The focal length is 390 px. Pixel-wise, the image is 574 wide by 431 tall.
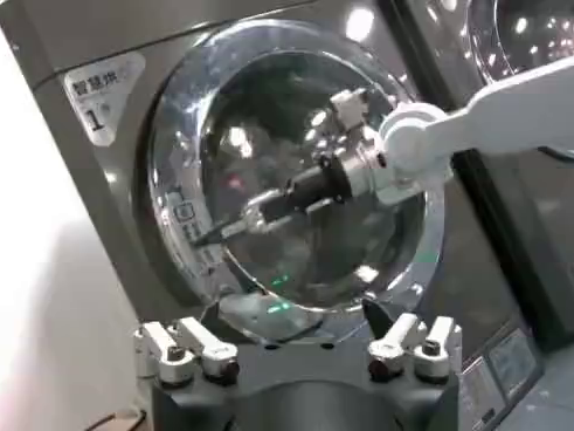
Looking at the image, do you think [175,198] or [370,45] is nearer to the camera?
[175,198]

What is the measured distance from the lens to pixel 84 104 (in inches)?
22.51

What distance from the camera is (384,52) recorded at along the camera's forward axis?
2.713 feet

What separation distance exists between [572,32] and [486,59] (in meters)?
0.355

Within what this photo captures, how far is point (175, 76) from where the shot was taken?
585 millimetres

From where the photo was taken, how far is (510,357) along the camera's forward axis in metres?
0.790

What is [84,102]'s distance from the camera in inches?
22.54

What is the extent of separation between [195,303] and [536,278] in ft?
2.411

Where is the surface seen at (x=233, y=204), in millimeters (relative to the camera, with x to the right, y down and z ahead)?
(-87, -18, 625)

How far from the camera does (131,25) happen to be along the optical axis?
2.025 feet

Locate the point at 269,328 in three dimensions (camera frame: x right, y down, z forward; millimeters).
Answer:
(-26, 162, 553)

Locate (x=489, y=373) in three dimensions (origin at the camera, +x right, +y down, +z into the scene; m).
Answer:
(0.398, 0.310, 0.761)

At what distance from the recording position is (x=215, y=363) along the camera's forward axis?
0.156m

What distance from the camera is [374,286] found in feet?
2.163

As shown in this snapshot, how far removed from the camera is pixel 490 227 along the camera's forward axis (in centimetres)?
87.0

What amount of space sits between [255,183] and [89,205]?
0.851ft

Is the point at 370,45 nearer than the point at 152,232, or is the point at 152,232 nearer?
the point at 152,232

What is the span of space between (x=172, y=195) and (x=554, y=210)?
833mm

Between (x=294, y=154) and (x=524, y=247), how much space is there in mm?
562

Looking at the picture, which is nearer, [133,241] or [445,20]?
[133,241]

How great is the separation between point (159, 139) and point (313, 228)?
29.2 cm
